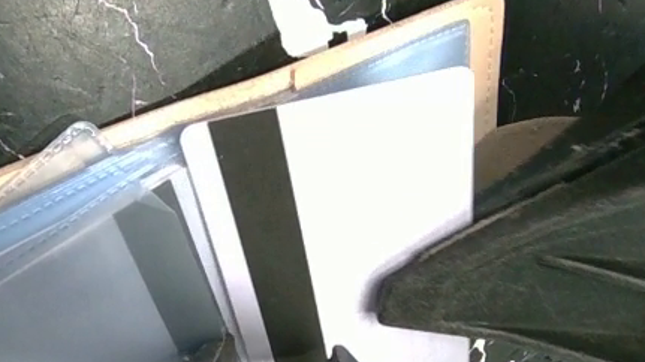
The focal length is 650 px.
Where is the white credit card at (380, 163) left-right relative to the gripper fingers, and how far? Right: 2.2cm
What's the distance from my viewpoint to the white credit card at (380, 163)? 13.1cm
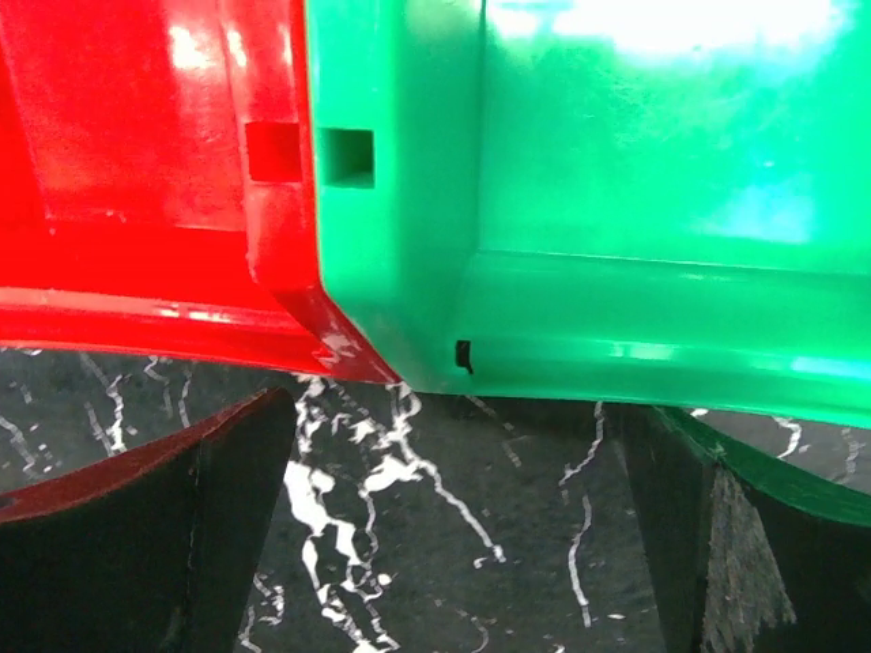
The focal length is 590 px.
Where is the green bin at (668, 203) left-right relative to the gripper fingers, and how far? Right: 5.3cm
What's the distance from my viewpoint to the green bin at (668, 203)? 14.2cm
